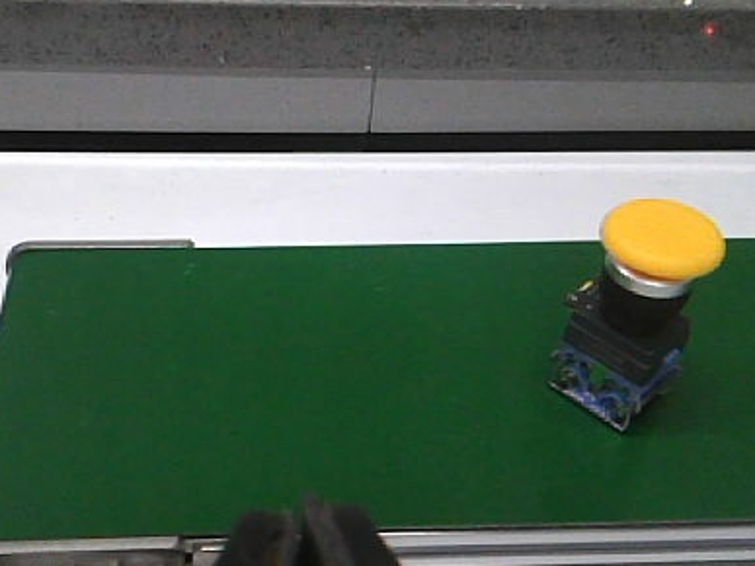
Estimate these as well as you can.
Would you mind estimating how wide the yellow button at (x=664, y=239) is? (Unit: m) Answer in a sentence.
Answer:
The real width of the yellow button at (x=664, y=239) is roughly 0.037 metres.
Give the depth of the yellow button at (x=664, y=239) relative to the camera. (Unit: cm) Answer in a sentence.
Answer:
The yellow button at (x=664, y=239) is at a depth of 30.5 centimetres.
